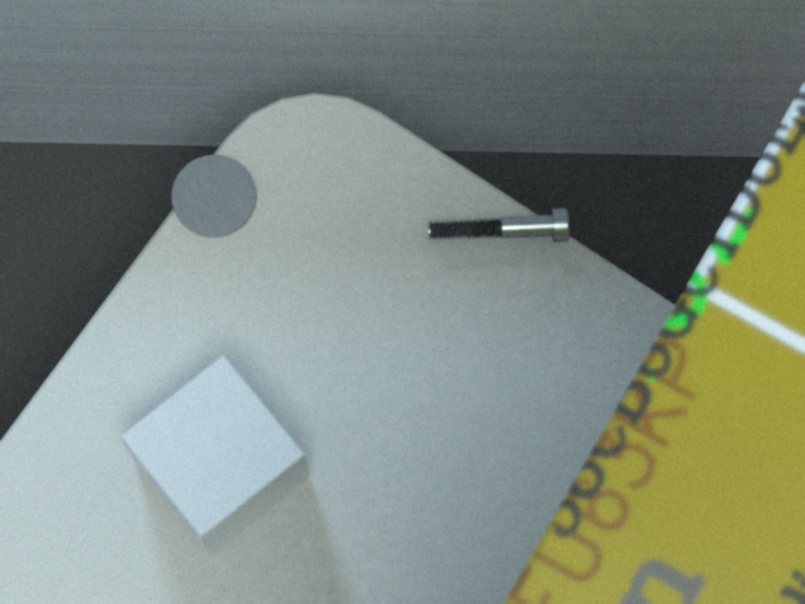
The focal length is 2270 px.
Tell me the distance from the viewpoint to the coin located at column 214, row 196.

Maybe 62.3 cm.

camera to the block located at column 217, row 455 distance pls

Depth: 57.4 cm.

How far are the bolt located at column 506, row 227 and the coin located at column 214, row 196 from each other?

I get 8.1 cm.

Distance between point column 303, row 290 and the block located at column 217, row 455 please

Close to 6.5 cm.

